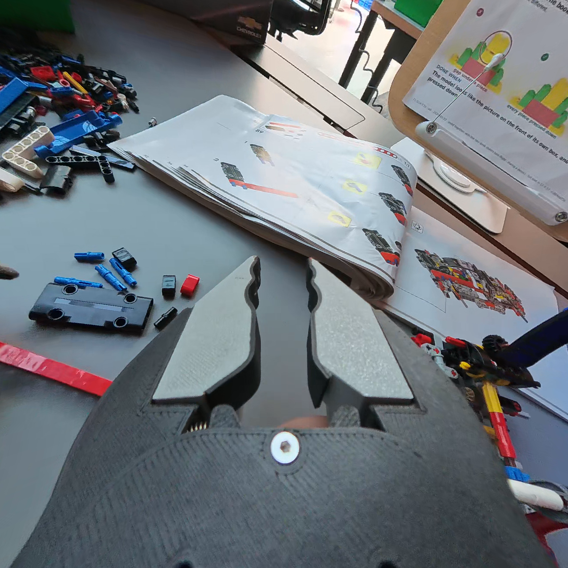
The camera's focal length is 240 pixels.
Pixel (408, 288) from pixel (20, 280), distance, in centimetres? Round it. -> 30 centimetres.
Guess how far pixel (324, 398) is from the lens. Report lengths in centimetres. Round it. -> 7 centimetres.
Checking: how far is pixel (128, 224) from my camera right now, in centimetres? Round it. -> 19 centimetres.
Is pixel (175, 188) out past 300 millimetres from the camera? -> No.
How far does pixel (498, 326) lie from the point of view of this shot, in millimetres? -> 260 millimetres.
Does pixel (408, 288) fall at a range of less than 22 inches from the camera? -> Yes.
